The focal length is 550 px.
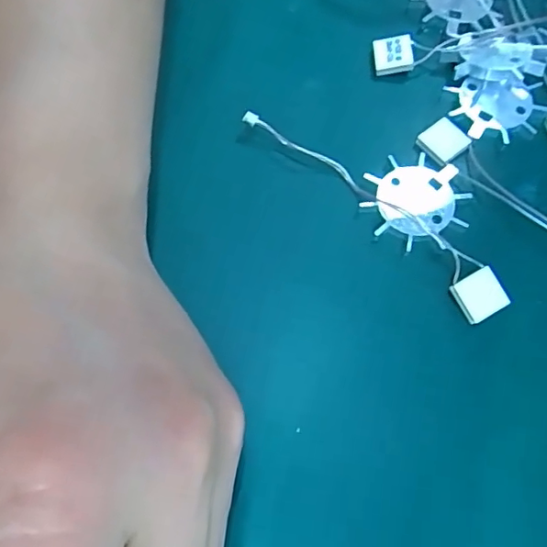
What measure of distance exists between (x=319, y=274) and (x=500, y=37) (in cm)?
12.6

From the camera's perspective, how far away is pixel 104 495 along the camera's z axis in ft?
0.327

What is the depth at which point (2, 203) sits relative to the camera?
0.144 meters

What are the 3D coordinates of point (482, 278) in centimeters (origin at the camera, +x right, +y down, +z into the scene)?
(7.4, 0.2, 19.3)

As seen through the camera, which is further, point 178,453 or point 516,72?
point 516,72

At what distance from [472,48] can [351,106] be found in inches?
2.28

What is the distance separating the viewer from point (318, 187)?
0.704 ft

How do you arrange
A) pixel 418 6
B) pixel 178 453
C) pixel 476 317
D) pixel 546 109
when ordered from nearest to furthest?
pixel 178 453 → pixel 476 317 → pixel 546 109 → pixel 418 6

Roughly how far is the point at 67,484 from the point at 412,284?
15.1 centimetres

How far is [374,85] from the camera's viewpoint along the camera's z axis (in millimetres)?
229

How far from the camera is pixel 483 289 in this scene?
0.192m

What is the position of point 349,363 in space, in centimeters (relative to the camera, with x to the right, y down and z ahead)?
(3.3, 3.9, 23.6)

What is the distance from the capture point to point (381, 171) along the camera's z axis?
0.697 feet

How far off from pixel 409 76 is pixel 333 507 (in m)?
0.188

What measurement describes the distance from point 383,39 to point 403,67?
1.5cm

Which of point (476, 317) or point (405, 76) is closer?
point (476, 317)

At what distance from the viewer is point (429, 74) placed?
0.753 feet

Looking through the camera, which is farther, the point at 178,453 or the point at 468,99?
the point at 468,99

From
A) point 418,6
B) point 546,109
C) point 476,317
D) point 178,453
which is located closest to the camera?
point 178,453

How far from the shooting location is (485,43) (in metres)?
0.229

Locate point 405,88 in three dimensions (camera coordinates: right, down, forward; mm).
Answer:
(55, -77, 228)

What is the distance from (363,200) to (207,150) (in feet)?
0.223

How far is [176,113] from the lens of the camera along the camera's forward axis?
0.227m
